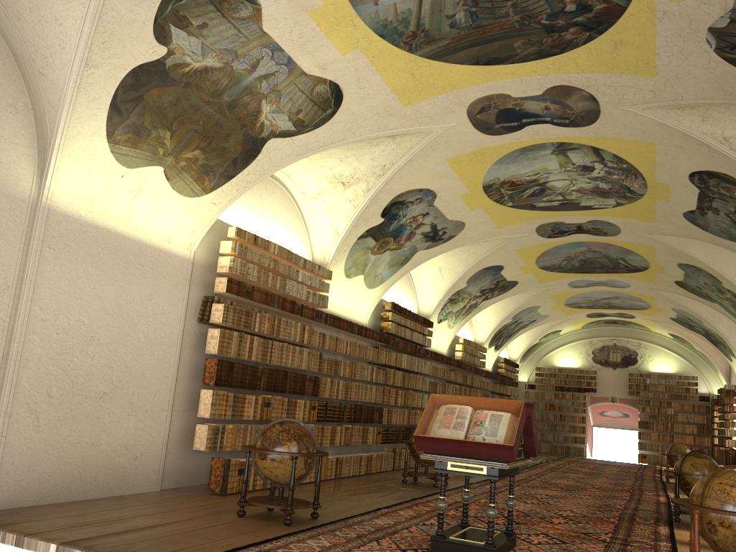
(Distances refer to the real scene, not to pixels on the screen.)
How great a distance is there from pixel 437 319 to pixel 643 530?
41.9 ft

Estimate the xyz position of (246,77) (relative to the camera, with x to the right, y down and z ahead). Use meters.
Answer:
(-1.88, -3.25, 9.82)

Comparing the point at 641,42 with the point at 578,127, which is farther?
the point at 578,127

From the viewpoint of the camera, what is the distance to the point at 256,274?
12.4 metres

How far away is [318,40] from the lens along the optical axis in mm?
9599

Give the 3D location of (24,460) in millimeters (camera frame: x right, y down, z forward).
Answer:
(-4581, 2291, 8507)

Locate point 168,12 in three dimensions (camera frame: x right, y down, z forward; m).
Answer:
(-2.59, -3.59, 8.27)

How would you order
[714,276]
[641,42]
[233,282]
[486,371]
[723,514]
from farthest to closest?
[486,371]
[714,276]
[233,282]
[641,42]
[723,514]

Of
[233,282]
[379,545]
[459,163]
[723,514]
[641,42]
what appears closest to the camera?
[723,514]

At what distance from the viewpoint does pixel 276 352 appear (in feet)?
42.9

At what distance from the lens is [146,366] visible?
1052 cm

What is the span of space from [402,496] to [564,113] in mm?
8156

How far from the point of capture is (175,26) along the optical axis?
850cm

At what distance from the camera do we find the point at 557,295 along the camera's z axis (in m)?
28.1

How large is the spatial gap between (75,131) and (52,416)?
396cm

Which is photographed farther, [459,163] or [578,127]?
[459,163]

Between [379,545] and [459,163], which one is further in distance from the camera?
[459,163]

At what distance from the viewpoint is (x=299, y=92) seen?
1056 cm

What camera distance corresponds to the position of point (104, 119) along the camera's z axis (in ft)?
29.4

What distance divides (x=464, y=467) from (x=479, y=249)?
43.7ft

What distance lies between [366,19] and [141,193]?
14.5 ft

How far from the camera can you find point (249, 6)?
8.65 meters

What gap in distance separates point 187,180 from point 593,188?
9.94 m
